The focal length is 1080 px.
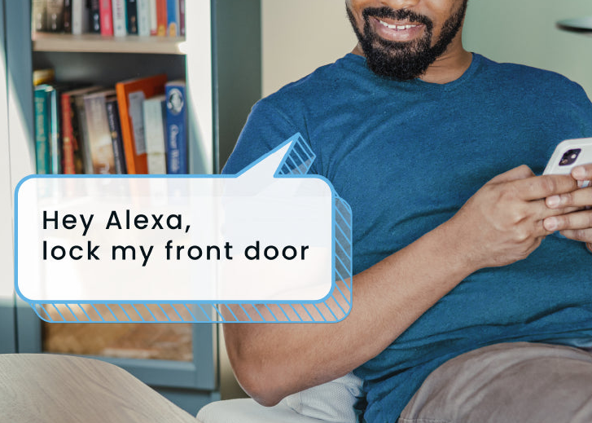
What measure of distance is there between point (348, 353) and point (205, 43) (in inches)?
48.6

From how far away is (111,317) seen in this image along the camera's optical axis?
270 cm

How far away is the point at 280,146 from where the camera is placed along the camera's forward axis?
1421 mm

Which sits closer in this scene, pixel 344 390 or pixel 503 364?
pixel 503 364

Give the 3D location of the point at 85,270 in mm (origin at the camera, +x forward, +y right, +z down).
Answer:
(2708, -511, 143)

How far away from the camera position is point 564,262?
140 cm

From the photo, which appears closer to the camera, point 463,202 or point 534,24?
point 463,202

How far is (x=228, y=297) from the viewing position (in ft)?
4.57

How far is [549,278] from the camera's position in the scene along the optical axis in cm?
137

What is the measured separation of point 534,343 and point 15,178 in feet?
5.16

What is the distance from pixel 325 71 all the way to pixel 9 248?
130 cm

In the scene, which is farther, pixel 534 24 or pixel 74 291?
pixel 534 24

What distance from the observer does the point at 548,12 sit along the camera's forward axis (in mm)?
4325

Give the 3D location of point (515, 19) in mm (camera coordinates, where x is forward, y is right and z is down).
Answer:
(4253, 873, -768)

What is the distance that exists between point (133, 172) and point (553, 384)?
1.57 m

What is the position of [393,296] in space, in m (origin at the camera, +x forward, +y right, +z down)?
(1.28, 0.12, 0.10)

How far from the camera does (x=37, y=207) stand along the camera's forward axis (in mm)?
2580

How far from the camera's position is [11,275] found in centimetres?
258

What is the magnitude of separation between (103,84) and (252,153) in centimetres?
121

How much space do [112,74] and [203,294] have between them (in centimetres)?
55

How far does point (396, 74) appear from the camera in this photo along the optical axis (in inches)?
58.8

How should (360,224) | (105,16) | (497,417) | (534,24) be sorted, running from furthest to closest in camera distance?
(534,24) > (105,16) > (360,224) > (497,417)

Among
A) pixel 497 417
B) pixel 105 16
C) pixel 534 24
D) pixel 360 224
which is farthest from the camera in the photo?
pixel 534 24
